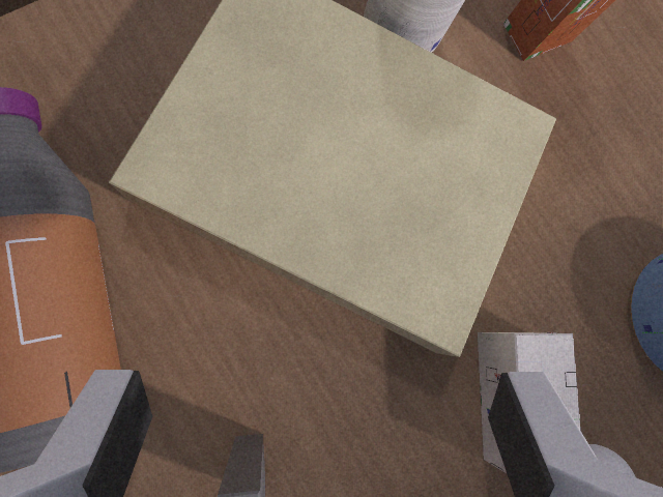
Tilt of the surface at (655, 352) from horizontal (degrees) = 90
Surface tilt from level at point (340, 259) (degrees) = 0
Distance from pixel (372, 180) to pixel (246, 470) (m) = 0.15
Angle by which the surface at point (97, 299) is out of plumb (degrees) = 13
